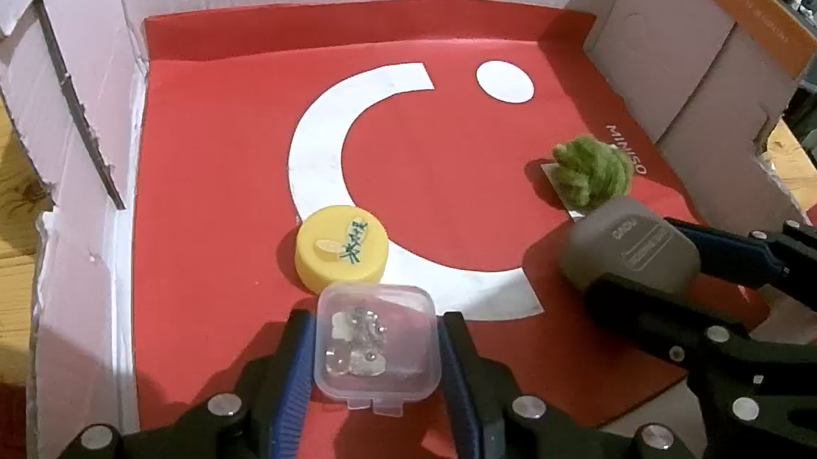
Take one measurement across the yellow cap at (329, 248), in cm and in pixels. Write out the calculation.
True size ~ 2.9 cm
Edge pixels: (295, 255), (387, 237)
Size in the image = sqrt((387 - 295)**2 + (255 - 237)**2) = 94 px
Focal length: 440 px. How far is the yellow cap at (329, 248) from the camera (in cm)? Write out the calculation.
Depth = focal length * true size / size in the image = 440 * 2.9 / 94 = 13.6 cm
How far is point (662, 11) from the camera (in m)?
0.190
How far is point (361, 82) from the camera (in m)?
0.201
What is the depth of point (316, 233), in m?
0.135
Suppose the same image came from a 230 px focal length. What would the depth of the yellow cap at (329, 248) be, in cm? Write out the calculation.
Depth = focal length * true size / size in the image = 230 * 2.9 / 94 = 7.1 cm
